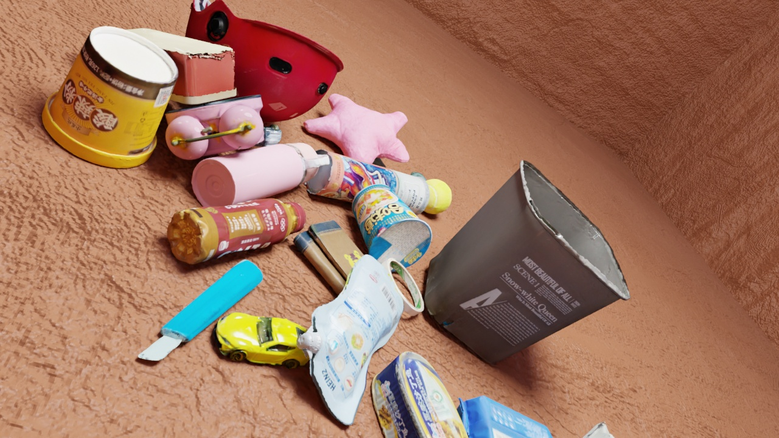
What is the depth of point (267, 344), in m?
0.542
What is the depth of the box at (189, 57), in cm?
70.0
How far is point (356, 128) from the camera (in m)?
0.958
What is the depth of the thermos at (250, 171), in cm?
73.1
